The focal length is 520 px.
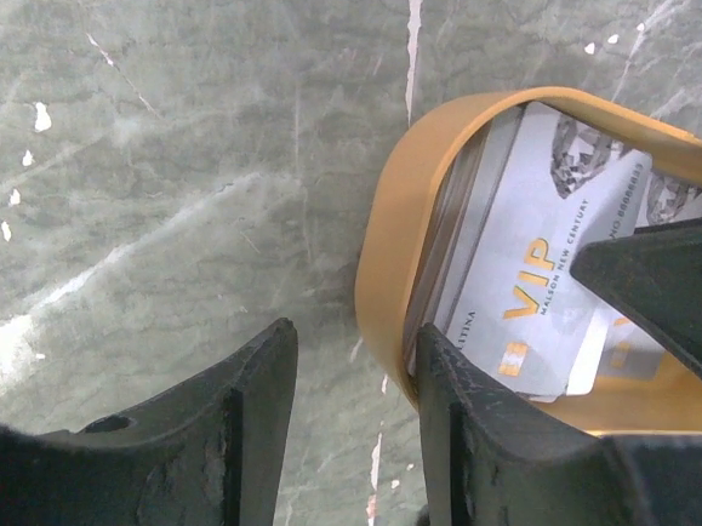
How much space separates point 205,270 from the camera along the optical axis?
0.515 ft

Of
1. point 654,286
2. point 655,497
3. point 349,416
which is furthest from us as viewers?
point 349,416

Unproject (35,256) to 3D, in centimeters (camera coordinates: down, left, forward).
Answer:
(-0.2, 8.3, 14.1)

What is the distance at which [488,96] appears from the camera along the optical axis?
140 mm

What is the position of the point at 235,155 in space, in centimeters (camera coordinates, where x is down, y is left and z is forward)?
(-3.1, 3.3, 15.2)

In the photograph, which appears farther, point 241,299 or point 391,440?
point 391,440

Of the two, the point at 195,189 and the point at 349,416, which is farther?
the point at 349,416

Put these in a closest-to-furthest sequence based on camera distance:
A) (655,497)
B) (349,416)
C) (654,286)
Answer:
1. (655,497)
2. (654,286)
3. (349,416)

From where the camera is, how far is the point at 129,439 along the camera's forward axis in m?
0.067

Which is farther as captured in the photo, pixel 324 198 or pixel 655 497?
pixel 324 198

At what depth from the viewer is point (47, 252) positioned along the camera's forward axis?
14.2cm

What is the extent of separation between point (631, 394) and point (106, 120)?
216mm

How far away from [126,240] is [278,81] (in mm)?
61

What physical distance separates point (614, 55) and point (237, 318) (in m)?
0.162

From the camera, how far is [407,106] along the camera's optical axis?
0.540ft

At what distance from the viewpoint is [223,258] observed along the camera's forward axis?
158mm

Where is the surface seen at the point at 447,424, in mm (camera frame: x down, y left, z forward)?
(24, -14, 77)

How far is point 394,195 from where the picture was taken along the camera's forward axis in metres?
0.141

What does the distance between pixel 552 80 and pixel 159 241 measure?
140mm

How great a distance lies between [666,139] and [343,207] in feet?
0.325

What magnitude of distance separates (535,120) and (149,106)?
0.105 metres

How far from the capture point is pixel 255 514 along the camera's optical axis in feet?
0.319

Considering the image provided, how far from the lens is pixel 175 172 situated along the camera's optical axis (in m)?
0.148
